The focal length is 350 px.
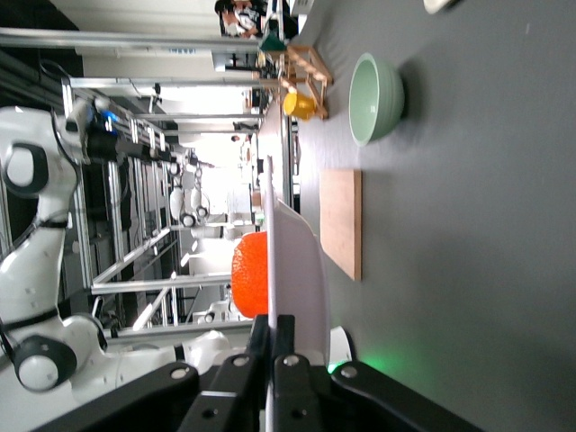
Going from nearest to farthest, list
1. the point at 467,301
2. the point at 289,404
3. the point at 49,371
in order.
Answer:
the point at 289,404 < the point at 467,301 < the point at 49,371

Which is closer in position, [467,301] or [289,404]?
[289,404]

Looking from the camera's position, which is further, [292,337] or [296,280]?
[296,280]

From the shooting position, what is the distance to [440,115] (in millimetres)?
429

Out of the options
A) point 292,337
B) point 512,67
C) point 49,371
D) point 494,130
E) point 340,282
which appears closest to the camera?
point 292,337

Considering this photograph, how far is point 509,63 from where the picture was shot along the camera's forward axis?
12.46 inches

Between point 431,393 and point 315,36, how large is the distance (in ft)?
3.308

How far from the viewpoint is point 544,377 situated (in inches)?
11.44

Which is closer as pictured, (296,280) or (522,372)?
(296,280)

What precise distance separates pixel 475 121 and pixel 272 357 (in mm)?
347

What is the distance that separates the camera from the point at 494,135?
34.0 cm

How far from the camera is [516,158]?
31.4 cm

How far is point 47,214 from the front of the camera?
2.612 ft

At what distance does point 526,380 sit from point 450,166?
0.761 feet

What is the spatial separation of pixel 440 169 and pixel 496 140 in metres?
0.100

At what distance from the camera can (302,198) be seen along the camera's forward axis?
139.8 cm

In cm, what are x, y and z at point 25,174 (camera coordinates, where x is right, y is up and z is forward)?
(-53.2, 8.7, 69.2)

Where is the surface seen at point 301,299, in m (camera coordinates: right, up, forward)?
(0.006, -0.042, 0.177)

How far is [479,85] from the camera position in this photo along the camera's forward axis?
35.9 centimetres

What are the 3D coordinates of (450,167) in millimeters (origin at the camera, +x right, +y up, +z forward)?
(190, 59, 414)

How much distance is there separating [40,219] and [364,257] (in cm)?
74.5

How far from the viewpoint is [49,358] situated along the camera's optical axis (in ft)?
2.276

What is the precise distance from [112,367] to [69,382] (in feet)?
0.295
